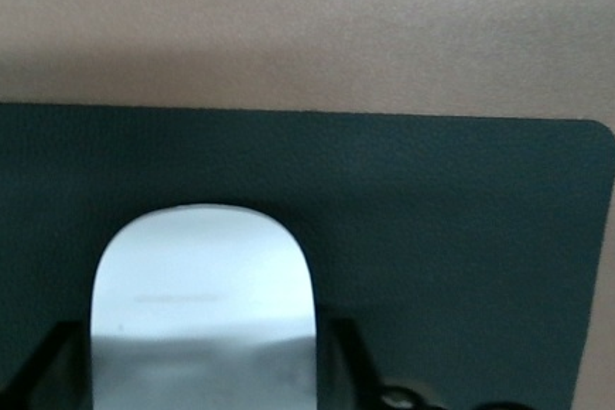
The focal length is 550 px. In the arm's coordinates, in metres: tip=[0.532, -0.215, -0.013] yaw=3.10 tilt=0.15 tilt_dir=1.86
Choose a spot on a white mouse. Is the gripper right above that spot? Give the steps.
White mouse: pixel (205, 313)
Going straight down, the gripper lands at: (207, 340)
Gap right in the image ≈ 0.001 m
Gap up in the image ≈ 0.022 m
Image right, in the arm's axes = (cos(yaw), sin(yaw)) = (cos(3.10), sin(3.10)) = (-0.999, 0.042)
Image up, in the arm's axes = (-sin(yaw), cos(yaw)) = (-0.042, -0.999)
Move = gap right · image right + gap up · image up = 0.001 · (-0.999, 0.042) + 0.022 · (-0.042, -0.999) = (-0.002, -0.022) m
Target = tip + move = (0.532, -0.215) + (-0.002, -0.022) = (0.530, -0.237) m
Distance to move = √((-0.002)² + (-0.022)²) = 0.022 m
Lined up (within 0.02 m)? 0.022 ≥ 0.02, so no
